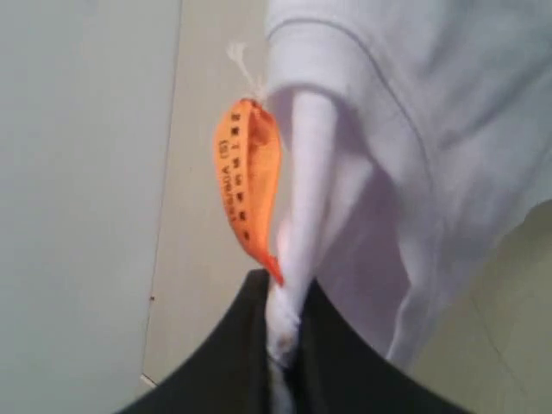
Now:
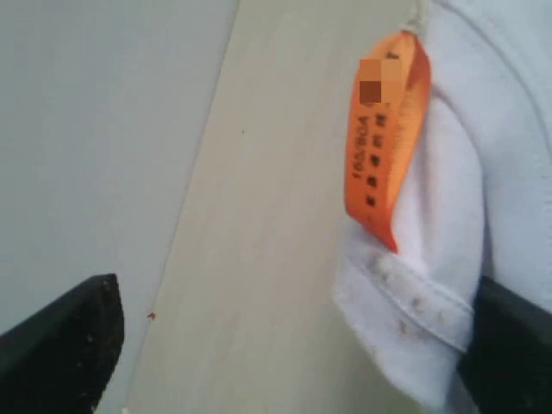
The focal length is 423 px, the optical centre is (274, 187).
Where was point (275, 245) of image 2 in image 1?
[226, 221]
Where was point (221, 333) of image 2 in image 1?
[205, 282]
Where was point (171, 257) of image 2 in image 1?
[159, 259]
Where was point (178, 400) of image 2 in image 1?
[186, 340]
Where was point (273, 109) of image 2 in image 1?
[208, 156]
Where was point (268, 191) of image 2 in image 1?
[215, 197]
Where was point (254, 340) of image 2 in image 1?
[226, 273]
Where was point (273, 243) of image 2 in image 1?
[225, 220]
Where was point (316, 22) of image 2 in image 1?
[221, 114]
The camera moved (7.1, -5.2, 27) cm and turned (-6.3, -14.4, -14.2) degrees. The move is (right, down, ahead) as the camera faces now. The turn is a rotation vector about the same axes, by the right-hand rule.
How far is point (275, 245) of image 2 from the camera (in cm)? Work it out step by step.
In image 1: (226, 221)
Lens distortion: small
With the camera's turn undone = (226, 221) rotated by (6.3, 14.4, 14.2) degrees = (331, 175)
Disparity in y = 175 - 245 = -70 px
Pixels from centre = 175 - 187 = -12 px
Depth = (focal length * move down - pixels from centre * move ahead) / disparity = (423 * (-5.2) - (-12) * 27) / (-70) = (-2199.6 - (-324)) / (-70) = -1875.6 / (-70) = 26.8 cm
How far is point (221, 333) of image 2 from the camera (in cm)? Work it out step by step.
In image 1: (205, 282)
Lens distortion: small
With the camera's turn undone = (205, 282) rotated by (6.3, 14.4, 14.2) degrees = (296, 227)
Disparity in y = 227 - 333 = -106 px
Pixels from centre = 227 - 187 = 40 px
Depth = (focal length * move down - pixels from centre * move ahead) / disparity = (423 * (-5.2) - 40 * 27) / (-106) = (-2199.6 - 1080) / (-106) = -3279.6 / (-106) = 30.9 cm
